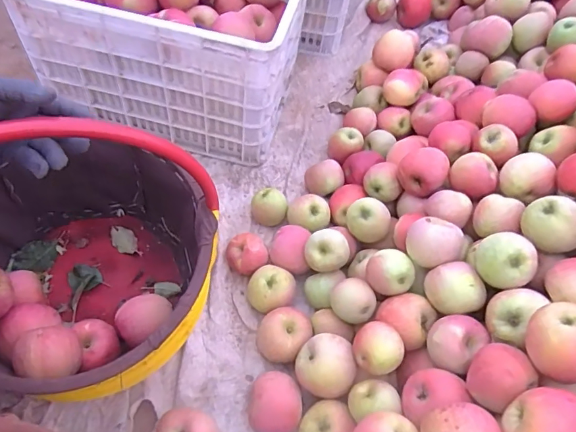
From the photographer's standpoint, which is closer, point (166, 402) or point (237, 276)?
point (166, 402)

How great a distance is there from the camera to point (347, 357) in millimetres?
608

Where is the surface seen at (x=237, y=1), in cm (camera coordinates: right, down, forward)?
(-11.1, -45.1, 95.5)

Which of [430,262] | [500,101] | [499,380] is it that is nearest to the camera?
[499,380]

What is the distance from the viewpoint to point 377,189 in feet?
2.606

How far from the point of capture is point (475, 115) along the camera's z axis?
88.2 centimetres

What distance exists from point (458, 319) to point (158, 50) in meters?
0.614

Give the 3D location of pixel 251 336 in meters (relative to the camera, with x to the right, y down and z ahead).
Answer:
(-0.062, 0.197, 0.716)

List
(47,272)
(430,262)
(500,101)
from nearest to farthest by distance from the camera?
(430,262)
(47,272)
(500,101)

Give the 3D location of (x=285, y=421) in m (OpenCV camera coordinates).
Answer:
(-0.006, 0.279, 0.596)

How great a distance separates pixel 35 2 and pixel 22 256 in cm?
41.2

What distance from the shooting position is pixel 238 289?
763mm

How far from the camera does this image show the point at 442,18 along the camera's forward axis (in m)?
1.299

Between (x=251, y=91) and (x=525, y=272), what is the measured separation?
500 mm

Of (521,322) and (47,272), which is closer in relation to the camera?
(521,322)

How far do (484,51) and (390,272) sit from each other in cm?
69.0

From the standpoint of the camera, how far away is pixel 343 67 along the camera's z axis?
119.3cm

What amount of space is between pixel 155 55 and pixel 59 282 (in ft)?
1.351

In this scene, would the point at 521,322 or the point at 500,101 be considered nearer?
the point at 521,322

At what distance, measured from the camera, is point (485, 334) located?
0.586 meters

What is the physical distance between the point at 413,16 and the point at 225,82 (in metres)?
0.781

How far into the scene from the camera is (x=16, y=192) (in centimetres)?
68.8

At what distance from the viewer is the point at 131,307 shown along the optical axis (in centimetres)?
63.0
